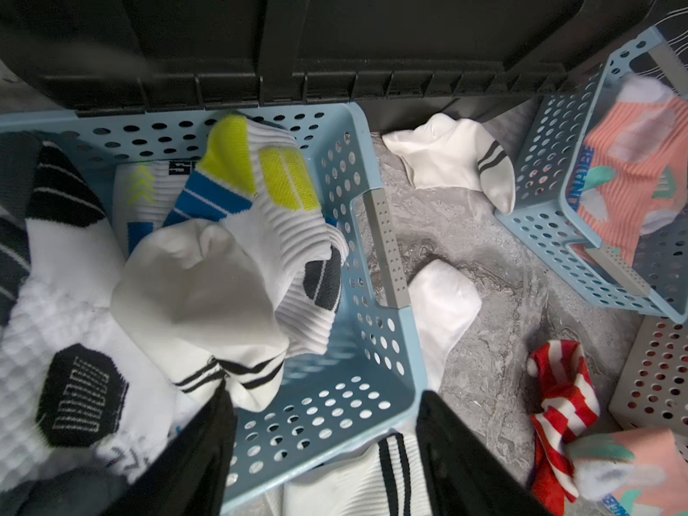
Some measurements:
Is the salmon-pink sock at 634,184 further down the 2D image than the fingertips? no
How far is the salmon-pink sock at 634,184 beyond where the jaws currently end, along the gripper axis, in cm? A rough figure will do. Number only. 26
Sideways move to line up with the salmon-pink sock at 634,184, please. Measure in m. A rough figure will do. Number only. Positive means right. +0.35
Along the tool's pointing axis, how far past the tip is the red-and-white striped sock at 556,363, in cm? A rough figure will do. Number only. 17
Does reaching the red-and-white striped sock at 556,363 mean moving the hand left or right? right
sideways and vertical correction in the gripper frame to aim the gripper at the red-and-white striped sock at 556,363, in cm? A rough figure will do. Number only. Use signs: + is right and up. +26, -17
